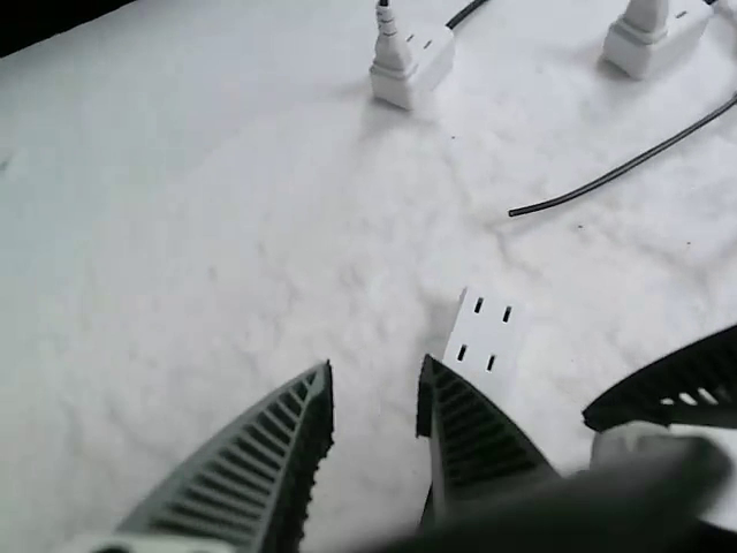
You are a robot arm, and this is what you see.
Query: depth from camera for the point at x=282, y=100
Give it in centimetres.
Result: 25.5
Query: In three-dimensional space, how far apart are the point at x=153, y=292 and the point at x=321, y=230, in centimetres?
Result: 7.9
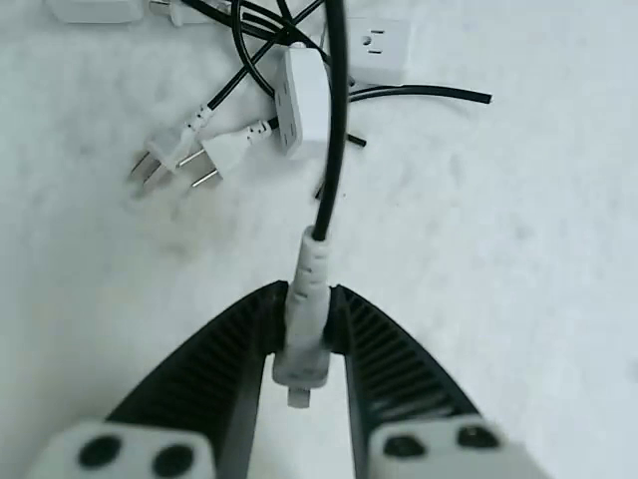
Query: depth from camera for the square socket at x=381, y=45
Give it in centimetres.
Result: 24.3
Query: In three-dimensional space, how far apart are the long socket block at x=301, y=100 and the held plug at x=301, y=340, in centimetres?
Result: 12.8
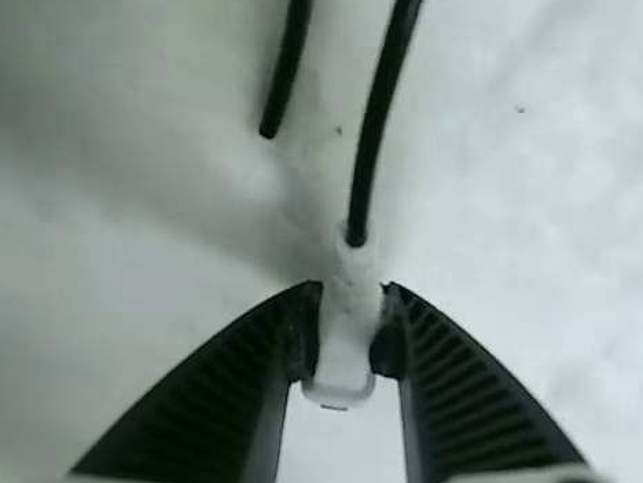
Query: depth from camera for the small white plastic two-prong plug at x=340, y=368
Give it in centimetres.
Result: 12.6
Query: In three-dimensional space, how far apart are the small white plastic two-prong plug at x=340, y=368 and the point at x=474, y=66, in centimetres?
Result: 6.4
